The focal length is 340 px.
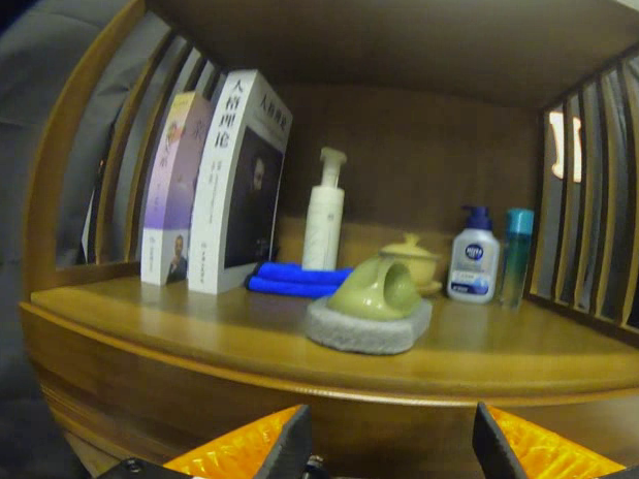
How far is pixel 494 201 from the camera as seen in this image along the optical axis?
46.3cm

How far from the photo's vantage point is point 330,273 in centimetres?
35.8

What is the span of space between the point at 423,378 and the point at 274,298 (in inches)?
7.70

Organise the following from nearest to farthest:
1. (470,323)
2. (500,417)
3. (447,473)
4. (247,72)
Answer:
1. (500,417)
2. (447,473)
3. (470,323)
4. (247,72)

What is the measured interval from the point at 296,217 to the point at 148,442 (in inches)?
15.74

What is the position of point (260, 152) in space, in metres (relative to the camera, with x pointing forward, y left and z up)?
(0.384, 0.073, 0.117)

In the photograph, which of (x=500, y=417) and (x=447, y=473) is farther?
(x=447, y=473)

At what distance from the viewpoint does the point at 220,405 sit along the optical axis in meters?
0.162

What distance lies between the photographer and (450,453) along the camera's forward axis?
0.135m

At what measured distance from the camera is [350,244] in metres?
0.498

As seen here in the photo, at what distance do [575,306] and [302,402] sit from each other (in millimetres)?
339

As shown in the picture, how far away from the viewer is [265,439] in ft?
0.347

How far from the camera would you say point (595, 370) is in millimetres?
150

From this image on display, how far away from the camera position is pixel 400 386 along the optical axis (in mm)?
152

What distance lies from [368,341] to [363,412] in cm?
5.4

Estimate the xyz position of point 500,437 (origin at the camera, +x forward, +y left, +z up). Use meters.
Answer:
(0.088, -0.061, -0.081)

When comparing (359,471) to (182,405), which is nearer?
(359,471)
